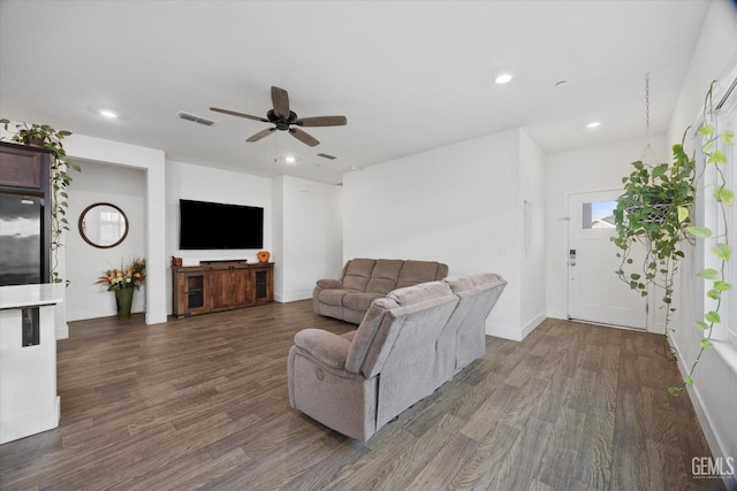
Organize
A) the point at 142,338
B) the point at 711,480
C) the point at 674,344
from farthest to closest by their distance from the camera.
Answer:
the point at 142,338 → the point at 674,344 → the point at 711,480

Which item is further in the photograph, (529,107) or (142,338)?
(142,338)

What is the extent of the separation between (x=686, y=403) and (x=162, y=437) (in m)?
3.80

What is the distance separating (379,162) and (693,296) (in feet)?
14.2

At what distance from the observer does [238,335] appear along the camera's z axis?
391 centimetres

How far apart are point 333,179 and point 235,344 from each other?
421cm

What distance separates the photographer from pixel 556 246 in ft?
15.7

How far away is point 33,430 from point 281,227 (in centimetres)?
468

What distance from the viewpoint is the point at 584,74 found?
2582mm

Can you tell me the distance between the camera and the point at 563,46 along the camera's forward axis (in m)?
2.21

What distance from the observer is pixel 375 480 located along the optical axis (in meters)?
1.55

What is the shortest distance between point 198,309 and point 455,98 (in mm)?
5077

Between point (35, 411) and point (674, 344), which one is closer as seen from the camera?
point (35, 411)

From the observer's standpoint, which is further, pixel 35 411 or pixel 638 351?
pixel 638 351

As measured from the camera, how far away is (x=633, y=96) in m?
2.97

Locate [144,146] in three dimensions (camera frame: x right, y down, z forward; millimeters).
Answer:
(-3407, -1506, 4430)

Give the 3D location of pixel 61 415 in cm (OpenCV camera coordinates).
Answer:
(-219, 122, 208)

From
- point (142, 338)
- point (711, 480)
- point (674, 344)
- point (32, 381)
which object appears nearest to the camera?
point (711, 480)

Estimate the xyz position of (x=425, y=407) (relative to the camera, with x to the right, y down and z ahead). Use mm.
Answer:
(437, 1246, 2234)

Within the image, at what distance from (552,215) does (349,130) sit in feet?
11.8

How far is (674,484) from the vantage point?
1520 mm

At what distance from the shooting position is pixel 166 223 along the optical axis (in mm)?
5258

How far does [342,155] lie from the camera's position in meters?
4.95
